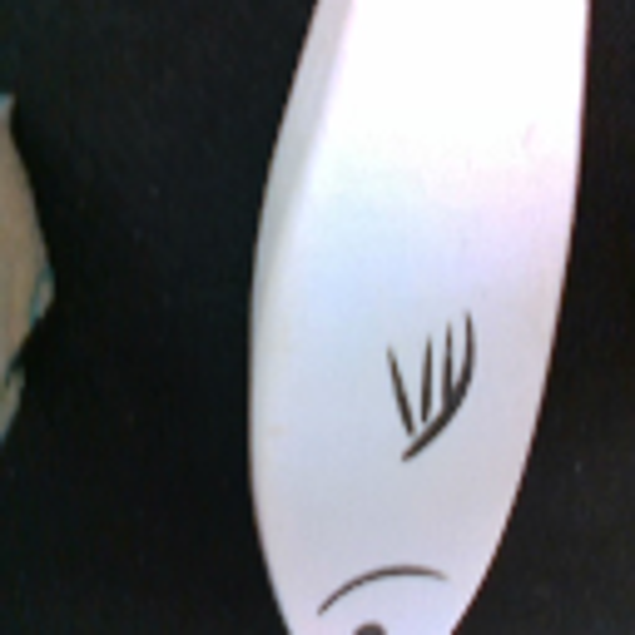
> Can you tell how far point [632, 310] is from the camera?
0.091 m
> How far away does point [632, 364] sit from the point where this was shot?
0.094 m
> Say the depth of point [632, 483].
0.101 m
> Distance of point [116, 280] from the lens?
0.089 m
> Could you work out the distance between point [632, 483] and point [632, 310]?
0.024 m
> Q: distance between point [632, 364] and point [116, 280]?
0.079 m
